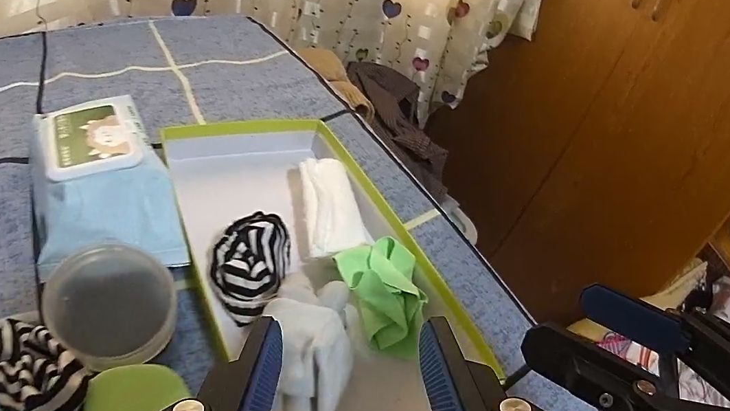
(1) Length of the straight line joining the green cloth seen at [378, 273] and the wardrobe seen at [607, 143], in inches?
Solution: roughly 32.3 inches
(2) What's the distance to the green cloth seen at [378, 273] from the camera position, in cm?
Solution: roughly 26.3 centimeters
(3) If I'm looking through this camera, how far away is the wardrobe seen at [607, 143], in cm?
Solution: roughly 81.5 centimeters
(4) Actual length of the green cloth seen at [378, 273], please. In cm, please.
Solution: roughly 8.1 centimeters
